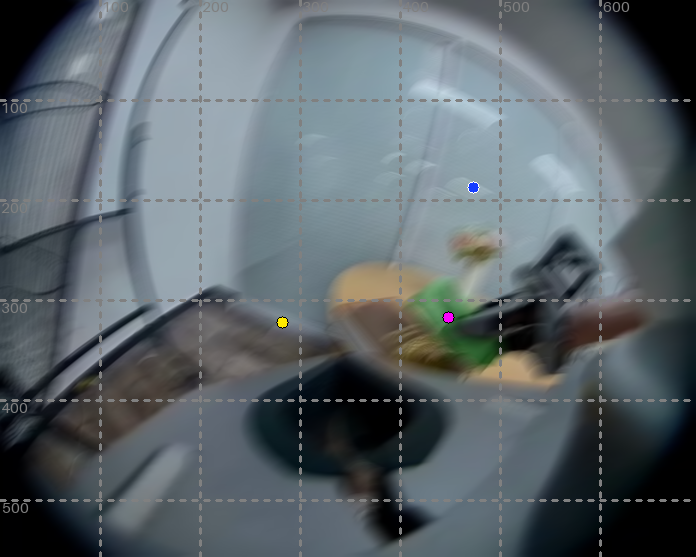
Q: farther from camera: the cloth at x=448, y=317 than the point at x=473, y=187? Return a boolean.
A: false
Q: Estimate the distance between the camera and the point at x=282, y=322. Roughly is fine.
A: 1222mm
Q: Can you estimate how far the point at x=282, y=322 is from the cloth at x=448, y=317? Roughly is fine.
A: 1233mm
